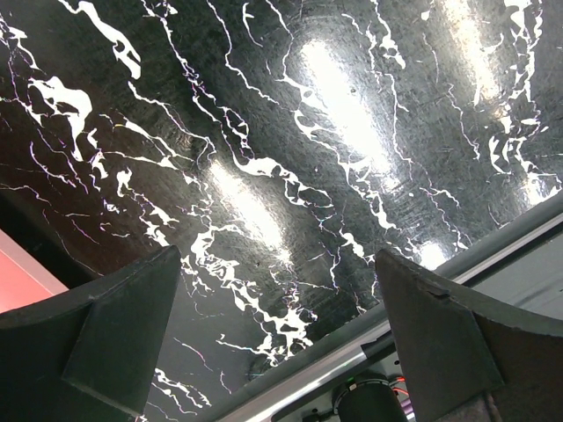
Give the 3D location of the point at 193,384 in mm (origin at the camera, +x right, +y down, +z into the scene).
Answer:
(-89, 170, 339)

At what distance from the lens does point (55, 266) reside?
0.276 metres

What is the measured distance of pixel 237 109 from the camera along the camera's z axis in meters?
0.247

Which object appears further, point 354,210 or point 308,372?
point 308,372

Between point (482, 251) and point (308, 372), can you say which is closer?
point (482, 251)

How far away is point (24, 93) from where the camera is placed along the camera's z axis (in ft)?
0.746

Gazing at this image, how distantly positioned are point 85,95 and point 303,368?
32.2 centimetres

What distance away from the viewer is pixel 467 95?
263 millimetres

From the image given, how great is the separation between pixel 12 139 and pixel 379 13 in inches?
10.62

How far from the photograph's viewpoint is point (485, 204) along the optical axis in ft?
0.988

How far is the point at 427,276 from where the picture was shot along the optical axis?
0.110 metres

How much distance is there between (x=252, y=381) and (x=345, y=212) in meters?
0.201

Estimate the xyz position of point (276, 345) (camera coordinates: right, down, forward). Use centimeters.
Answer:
(-0.6, 12.7, 33.2)

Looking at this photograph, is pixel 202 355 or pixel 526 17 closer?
pixel 526 17

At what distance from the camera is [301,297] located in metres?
0.315

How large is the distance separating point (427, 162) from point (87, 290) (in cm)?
26.1

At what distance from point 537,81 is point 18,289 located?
16.83 inches

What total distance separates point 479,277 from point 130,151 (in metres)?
0.333

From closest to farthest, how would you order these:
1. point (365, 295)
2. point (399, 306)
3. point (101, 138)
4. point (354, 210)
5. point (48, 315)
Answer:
point (48, 315)
point (399, 306)
point (101, 138)
point (354, 210)
point (365, 295)

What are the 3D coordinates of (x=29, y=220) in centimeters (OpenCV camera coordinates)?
(-19.3, 0.5, 25.9)

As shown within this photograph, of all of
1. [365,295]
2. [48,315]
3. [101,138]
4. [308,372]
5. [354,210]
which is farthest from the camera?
[308,372]

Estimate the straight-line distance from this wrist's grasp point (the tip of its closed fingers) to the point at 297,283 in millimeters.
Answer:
166

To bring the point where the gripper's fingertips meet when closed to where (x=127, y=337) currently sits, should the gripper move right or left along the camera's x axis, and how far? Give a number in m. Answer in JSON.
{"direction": "left", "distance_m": 0.044}

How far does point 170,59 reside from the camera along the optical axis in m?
0.230

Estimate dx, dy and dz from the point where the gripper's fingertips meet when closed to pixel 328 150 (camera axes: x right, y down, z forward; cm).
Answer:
(3.7, -6.9, 11.7)

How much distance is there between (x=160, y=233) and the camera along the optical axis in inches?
10.84

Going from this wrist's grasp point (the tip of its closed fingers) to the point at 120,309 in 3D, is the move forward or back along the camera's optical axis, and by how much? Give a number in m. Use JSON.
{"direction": "back", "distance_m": 0.053}
